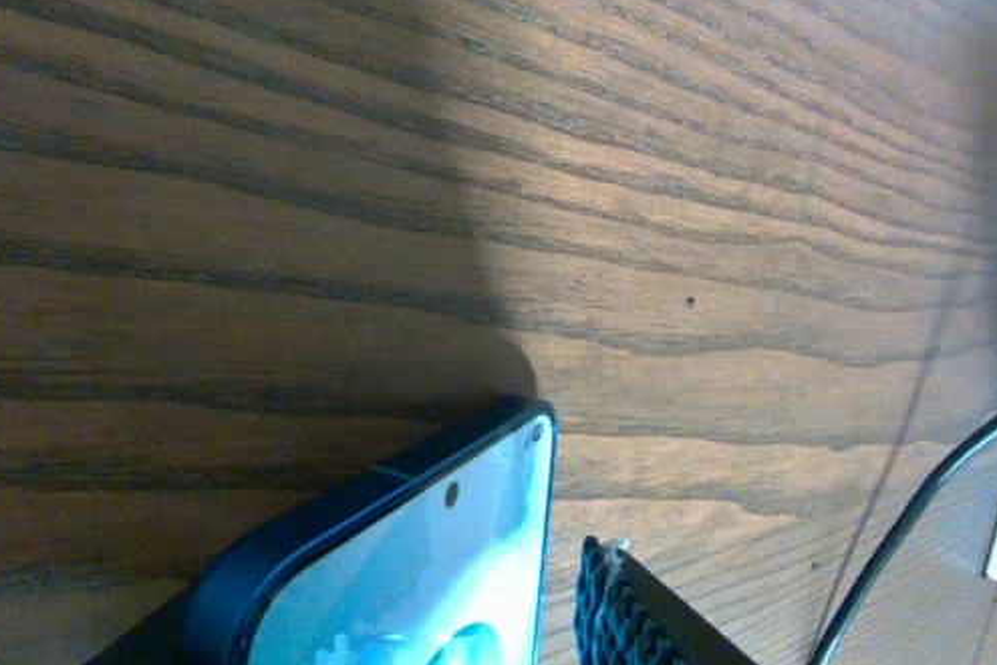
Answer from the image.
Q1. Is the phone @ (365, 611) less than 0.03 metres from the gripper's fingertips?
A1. yes

